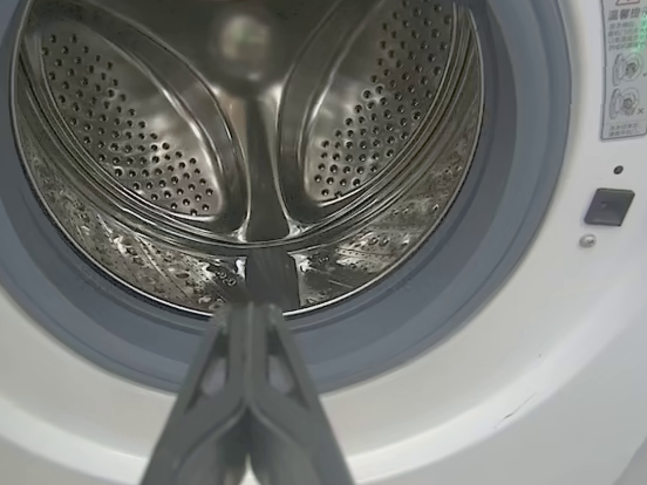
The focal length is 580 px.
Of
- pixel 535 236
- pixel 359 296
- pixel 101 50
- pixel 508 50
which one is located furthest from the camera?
pixel 101 50

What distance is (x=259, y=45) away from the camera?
2.178 feet

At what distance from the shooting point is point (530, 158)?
1.105 feet

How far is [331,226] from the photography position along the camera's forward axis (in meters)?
0.784

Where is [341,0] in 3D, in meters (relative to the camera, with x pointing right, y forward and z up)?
(0.017, 0.650, 0.261)

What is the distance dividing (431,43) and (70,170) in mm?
457

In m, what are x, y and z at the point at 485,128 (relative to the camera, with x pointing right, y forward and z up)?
(0.095, 0.362, 0.067)

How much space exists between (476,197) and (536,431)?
0.178 meters

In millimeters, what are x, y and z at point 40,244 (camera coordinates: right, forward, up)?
(-187, 366, -1)

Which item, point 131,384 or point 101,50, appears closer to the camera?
point 131,384

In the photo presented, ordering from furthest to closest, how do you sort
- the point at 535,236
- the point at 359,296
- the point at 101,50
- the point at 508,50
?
1. the point at 101,50
2. the point at 359,296
3. the point at 535,236
4. the point at 508,50

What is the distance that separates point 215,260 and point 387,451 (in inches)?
14.91

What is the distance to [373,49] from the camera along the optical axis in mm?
687

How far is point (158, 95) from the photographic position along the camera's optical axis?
682 millimetres

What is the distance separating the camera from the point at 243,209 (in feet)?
2.513

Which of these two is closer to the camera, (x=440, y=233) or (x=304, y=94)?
(x=440, y=233)

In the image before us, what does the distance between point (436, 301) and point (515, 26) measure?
16.8 cm

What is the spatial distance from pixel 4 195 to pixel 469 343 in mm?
312

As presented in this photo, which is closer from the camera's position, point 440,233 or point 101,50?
point 440,233

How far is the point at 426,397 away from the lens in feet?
1.388

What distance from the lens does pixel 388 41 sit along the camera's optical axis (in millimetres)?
686

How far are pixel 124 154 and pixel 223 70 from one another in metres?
0.165

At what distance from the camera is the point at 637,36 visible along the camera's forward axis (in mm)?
311
